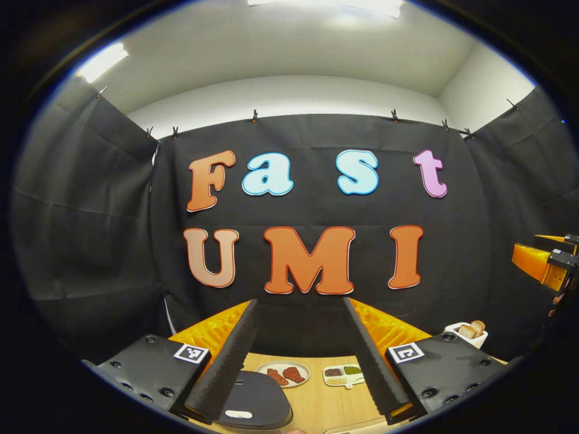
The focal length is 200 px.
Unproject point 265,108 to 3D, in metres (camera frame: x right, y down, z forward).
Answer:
(-0.171, -0.841, 1.121)

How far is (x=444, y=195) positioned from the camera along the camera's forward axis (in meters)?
0.645

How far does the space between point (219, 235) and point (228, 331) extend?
30.84 inches

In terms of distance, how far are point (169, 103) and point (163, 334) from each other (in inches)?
79.92

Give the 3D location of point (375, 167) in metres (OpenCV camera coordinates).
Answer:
(0.375, -0.247, 0.761)

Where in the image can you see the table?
(327, 403)

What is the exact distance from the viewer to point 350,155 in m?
0.802

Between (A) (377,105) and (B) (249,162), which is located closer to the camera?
(B) (249,162)

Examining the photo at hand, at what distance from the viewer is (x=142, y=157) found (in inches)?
34.35

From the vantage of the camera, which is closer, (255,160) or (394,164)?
(394,164)

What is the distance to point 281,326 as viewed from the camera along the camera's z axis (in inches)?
27.53

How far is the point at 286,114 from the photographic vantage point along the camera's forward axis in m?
1.109

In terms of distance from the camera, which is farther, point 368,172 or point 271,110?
point 271,110

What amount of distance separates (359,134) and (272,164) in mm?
463

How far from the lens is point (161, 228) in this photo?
35.82 inches

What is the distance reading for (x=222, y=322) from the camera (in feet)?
0.377

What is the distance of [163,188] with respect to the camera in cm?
95.0

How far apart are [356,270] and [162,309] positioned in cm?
107.7
